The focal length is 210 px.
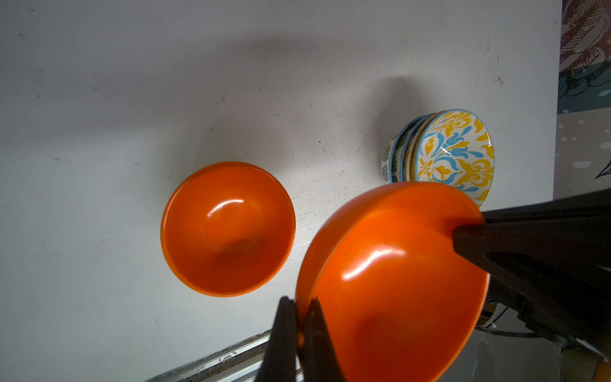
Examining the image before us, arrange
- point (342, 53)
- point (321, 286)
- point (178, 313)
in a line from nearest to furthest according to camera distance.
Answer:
point (321, 286)
point (178, 313)
point (342, 53)

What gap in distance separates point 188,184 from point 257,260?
9.6 centimetres

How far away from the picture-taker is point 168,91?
0.23m

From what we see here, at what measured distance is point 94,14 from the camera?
0.654 ft

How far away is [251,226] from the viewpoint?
23.7cm

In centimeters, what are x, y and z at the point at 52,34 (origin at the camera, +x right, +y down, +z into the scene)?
(-22.5, -12.9, 19.2)

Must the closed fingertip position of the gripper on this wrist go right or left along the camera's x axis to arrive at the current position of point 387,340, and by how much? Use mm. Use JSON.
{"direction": "right", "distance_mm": 53}

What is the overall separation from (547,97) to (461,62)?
0.26 m

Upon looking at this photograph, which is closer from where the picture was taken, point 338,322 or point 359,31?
point 338,322

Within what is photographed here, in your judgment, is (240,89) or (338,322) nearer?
(338,322)

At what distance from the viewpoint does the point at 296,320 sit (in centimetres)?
8.3

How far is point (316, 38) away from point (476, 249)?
27.2cm

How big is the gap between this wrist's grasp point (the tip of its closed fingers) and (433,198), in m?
0.08

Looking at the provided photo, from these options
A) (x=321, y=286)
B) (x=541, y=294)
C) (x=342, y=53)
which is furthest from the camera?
(x=342, y=53)

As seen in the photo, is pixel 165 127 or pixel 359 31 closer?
pixel 165 127

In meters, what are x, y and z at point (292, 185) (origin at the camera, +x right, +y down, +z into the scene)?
(-0.013, -0.003, 0.280)

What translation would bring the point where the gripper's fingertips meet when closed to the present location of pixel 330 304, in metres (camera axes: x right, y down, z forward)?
(0.016, 0.015, 0.033)

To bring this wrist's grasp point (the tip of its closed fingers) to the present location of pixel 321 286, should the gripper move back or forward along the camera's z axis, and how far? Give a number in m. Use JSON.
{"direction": "forward", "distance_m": 0.030}

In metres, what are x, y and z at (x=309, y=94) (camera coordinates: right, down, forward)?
(0.009, -0.111, 0.274)

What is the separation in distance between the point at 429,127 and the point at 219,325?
13.01 inches

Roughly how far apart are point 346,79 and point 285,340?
29.3 cm

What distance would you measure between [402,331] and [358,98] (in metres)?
0.26

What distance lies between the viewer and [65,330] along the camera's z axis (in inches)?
8.58

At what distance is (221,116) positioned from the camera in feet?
0.80

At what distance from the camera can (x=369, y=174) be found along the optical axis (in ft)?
1.04

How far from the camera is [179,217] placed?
0.19m

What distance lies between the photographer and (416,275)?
134mm
